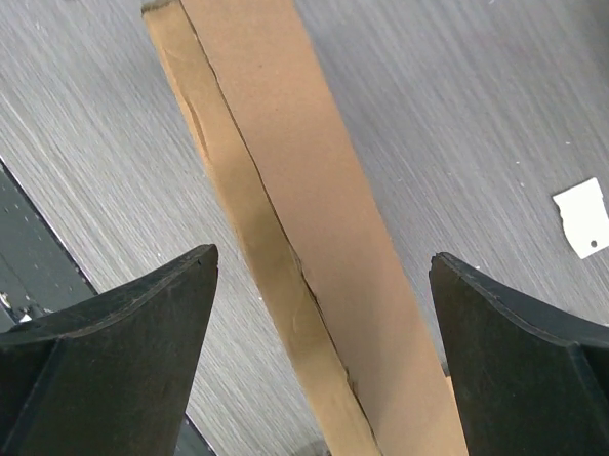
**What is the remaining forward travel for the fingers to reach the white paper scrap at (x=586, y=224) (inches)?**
6.2 in

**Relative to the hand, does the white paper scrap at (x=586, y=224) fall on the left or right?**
right

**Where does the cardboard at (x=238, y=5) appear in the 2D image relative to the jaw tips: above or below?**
above

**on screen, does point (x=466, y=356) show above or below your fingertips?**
below

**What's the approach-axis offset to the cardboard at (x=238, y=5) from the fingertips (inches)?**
2.6 in

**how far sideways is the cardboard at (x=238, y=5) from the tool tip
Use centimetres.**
3.0 cm left

